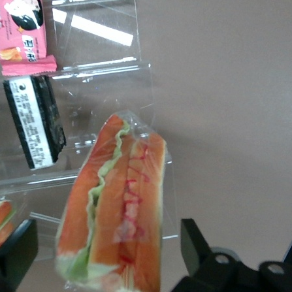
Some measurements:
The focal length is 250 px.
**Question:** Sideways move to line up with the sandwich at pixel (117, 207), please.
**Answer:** right 5 millimetres

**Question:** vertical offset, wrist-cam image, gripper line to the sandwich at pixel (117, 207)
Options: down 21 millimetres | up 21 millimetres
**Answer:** up 21 millimetres

